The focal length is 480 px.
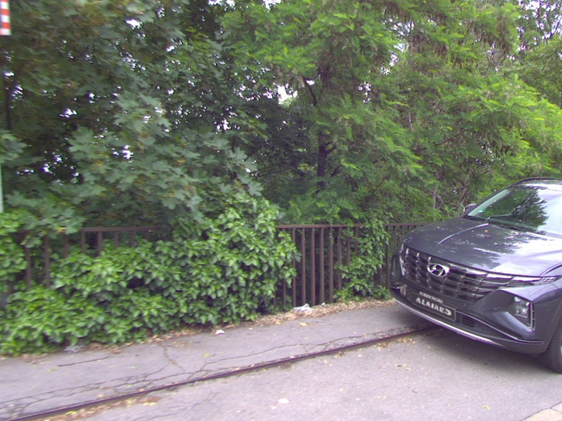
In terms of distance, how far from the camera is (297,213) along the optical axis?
5.74m

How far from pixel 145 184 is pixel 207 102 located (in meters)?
4.45

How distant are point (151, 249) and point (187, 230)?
0.38 meters

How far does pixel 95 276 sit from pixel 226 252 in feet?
3.87

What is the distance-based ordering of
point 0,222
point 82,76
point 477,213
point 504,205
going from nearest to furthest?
1. point 0,222
2. point 82,76
3. point 477,213
4. point 504,205

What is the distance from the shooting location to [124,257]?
13.8 feet

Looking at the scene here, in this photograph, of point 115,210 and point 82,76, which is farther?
point 82,76

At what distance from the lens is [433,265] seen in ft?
15.0

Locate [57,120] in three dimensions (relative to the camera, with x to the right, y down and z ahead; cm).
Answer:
(-258, -100, 565)

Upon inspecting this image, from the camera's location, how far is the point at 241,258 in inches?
190

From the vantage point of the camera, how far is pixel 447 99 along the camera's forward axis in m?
6.38

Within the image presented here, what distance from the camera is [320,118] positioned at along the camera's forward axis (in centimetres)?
572

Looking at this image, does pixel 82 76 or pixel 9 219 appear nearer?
pixel 9 219

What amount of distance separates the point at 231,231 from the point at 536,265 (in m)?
2.75

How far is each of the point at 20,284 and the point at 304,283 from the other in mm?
4426

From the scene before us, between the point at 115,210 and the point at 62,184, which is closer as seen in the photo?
the point at 62,184

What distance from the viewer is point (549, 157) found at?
10.8 m

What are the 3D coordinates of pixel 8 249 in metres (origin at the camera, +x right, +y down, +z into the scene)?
(-2.16, 0.30, 3.88)

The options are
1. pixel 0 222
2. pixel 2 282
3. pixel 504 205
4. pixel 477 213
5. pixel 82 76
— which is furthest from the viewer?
pixel 504 205

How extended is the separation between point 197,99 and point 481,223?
5.04 meters

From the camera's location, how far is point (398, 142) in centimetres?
632

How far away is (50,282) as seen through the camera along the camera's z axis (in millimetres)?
4125

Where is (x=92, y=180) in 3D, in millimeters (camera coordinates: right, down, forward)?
(-1571, -240, 4085)
